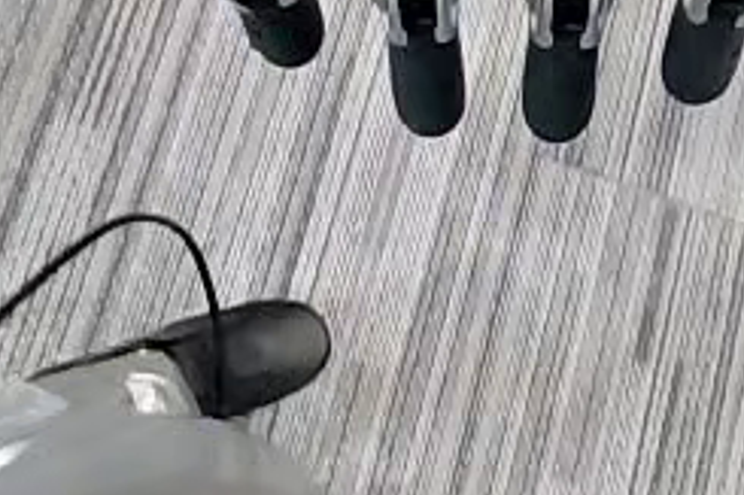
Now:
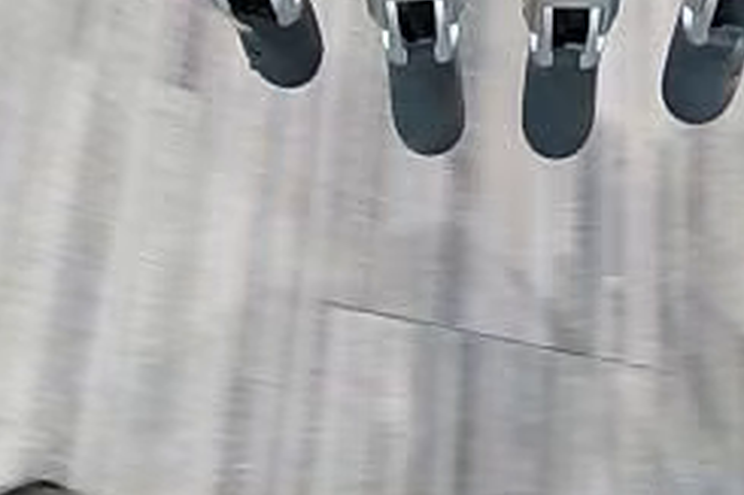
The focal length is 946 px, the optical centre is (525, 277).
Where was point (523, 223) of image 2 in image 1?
[739, 94]
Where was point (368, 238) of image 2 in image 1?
hidden
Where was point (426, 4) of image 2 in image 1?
on the gripper
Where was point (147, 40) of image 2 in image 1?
out of view
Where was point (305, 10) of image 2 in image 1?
on the gripper
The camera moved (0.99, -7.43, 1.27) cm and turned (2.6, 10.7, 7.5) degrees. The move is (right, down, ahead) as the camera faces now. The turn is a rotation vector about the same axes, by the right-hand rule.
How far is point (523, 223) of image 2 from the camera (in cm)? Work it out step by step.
In image 1: (739, 94)
Lens distortion: small
With the camera's turn undone = (739, 94) rotated by (-2.6, -10.7, -7.5) degrees = (536, 128)
Disparity in y = 128 − 223 = -95 px
Pixels from centre = 128 − 277 = -149 px
Depth = (focal length × move down − pixels from centre × move ahead) / disparity = (946 × (-7.43) − (-149) × 1.27) / (-95) = (-7028.78 − (-189.23)) / (-95) = -6839.55 / (-95) = 72.0 cm
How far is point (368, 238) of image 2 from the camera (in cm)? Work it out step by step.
In image 1: hidden, so can't triangulate
Depth by eye ≈ 66.2 cm
